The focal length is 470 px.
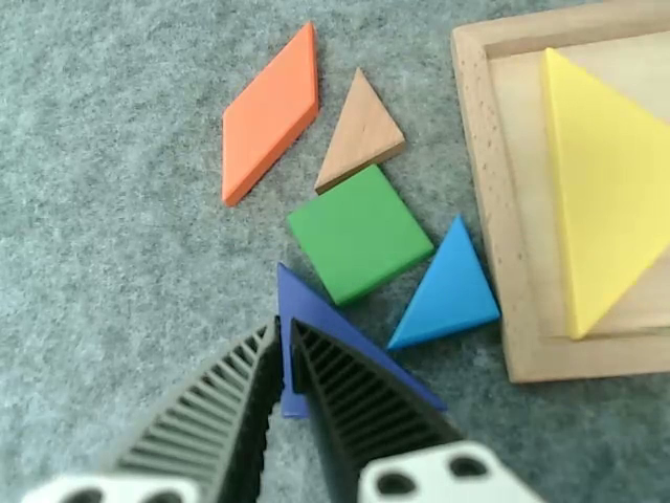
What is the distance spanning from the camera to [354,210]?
0.492 feet

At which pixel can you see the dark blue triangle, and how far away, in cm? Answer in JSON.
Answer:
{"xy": [300, 300], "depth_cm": 14.3}

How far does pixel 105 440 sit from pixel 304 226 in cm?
9.3

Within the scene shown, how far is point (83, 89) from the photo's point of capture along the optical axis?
0.629ft

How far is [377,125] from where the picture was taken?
161 mm

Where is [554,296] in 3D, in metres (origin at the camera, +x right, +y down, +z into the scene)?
(0.067, 0.015, 0.140)

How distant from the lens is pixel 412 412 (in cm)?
8.8

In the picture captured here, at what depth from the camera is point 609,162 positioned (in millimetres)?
136

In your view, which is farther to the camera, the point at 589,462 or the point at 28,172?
the point at 28,172

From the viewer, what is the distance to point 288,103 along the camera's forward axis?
169 mm

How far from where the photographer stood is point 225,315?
0.161 meters

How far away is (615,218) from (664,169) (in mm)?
20

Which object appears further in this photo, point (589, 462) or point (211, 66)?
point (211, 66)

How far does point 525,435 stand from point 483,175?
78 mm

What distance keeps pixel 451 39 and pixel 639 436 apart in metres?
0.135

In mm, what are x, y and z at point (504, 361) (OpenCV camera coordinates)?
(54, 35, 143)

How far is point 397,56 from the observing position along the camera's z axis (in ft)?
0.566
